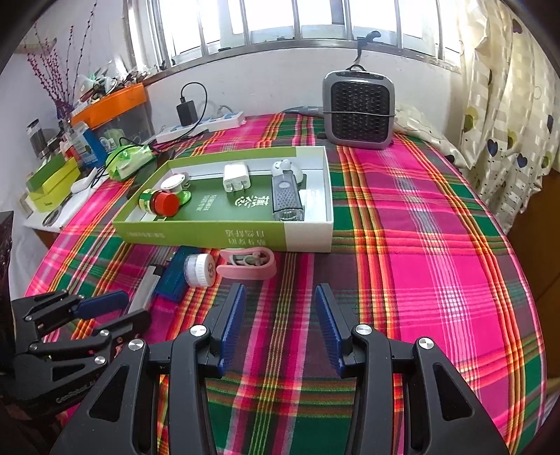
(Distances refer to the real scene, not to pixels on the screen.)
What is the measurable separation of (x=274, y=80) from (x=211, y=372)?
630 millimetres

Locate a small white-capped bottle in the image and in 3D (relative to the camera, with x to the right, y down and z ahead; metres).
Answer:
(199, 270), at (-0.060, 0.027, 0.153)

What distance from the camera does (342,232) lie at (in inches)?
7.70

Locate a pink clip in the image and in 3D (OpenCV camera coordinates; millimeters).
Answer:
[248, 268], at (-23, 25, 159)

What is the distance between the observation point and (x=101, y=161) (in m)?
0.500

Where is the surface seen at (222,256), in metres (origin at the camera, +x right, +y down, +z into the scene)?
(-0.048, 0.019, 0.179)

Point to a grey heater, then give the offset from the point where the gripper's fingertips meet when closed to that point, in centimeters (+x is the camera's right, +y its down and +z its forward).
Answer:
[359, 110], offset (12.3, -22.7, 14.5)

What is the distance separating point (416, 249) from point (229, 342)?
177 mm

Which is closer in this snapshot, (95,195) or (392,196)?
(392,196)

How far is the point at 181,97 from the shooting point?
451 mm

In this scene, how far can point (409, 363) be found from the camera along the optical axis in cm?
6.1

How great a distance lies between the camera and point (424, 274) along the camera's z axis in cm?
15.1

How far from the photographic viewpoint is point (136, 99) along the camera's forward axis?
473mm

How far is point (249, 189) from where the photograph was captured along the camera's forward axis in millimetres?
259

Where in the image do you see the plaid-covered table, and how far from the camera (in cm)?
(420, 263), 16.0 cm

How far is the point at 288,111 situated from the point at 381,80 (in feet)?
1.088

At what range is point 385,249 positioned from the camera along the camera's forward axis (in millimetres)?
176

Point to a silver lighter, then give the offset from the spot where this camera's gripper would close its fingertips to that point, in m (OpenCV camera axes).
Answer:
(141,292), offset (-0.123, 0.015, 0.030)

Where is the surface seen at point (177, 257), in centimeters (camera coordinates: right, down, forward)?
(-9.0, 2.0, 17.8)

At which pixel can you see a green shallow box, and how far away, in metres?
(223, 235), 0.180 metres

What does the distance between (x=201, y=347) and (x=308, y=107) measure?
21.72 inches

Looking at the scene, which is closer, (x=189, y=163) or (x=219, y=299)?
(x=219, y=299)

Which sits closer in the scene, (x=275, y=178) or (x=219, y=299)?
(x=219, y=299)
